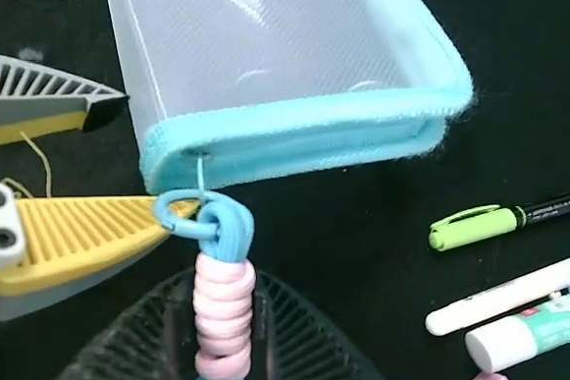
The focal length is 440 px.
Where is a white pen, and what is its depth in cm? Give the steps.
Location: (534, 286)
Edges: (495, 287), (505, 312)
Apparent size = sqrt((505 - 495)**2 + (312 - 287)**2) = 27 px
Physical size ~ 1.3 cm
Depth = focal length * physical size / apparent size = 440 * 1.3 / 27 = 21.2 cm
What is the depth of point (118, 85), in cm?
22.4
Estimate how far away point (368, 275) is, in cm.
21.6
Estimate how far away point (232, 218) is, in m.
0.108
